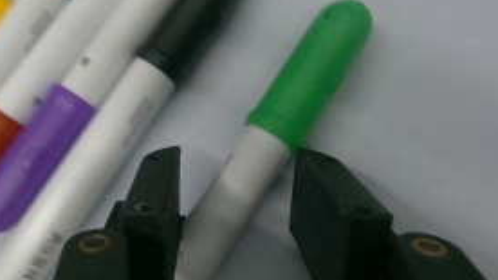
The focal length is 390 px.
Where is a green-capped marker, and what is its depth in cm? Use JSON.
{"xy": [307, 80], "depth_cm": 10.9}
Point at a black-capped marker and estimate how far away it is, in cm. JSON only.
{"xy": [195, 9], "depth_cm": 11.7}
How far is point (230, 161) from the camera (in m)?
0.109
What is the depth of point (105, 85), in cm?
11.8
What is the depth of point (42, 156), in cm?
11.4
